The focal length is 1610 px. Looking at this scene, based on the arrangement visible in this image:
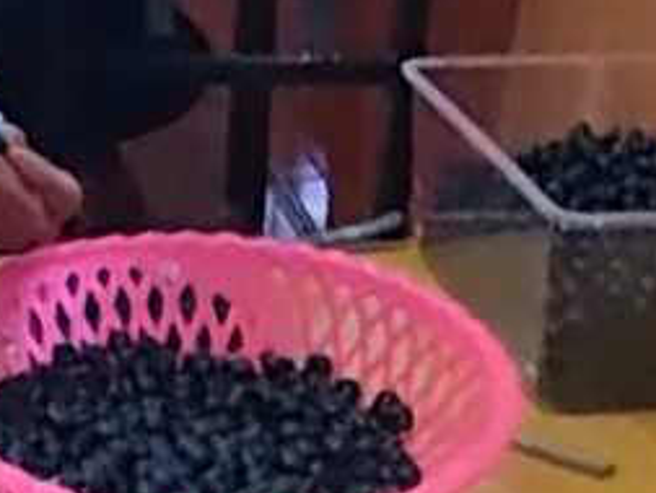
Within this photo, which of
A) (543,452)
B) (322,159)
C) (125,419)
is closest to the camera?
(125,419)

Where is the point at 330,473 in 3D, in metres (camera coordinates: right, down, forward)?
(0.001, 0.120, 0.859)

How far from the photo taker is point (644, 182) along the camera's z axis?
1092mm

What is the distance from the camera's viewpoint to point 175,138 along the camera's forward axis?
207.4cm

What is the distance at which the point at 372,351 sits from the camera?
937mm

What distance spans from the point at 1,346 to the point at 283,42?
3.201ft

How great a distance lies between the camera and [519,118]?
128.8 centimetres

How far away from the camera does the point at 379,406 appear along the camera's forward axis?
2.983ft

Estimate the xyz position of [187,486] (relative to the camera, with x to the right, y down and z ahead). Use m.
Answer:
(-0.069, 0.118, 0.793)

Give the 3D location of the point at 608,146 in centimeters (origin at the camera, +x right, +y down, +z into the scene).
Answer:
(18.6, -6.7, 108.5)

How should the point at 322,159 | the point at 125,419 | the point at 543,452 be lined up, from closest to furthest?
1. the point at 125,419
2. the point at 543,452
3. the point at 322,159

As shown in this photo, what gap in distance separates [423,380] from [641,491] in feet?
0.561

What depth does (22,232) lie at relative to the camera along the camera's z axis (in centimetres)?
89.7

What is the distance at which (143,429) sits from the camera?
2.866 ft

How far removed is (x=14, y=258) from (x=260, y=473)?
0.676 ft

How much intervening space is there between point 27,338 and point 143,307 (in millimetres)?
74

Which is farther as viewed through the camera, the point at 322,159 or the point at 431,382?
the point at 322,159

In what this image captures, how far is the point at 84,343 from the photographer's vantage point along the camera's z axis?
947 mm

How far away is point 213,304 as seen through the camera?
3.211 ft

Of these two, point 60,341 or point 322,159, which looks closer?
point 60,341

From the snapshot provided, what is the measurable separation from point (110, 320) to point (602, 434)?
0.315 meters

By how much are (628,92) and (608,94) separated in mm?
17
